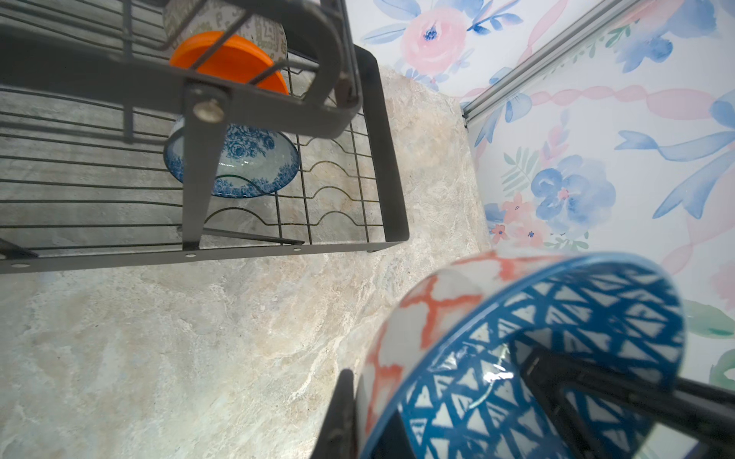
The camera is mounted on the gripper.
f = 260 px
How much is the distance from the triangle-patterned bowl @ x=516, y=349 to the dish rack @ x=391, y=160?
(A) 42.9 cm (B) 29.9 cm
(B) 29.9 cm
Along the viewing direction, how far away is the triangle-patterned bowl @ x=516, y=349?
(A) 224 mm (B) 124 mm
(B) 124 mm
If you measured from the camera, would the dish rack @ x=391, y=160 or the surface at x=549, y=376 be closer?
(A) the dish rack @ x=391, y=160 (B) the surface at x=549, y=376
(B) the surface at x=549, y=376
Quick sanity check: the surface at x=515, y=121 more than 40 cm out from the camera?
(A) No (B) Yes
(B) Yes
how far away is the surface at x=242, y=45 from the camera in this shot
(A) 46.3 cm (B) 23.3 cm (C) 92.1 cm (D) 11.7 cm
(B) 23.3 cm
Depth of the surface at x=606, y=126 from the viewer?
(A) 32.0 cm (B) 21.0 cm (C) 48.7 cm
(C) 48.7 cm
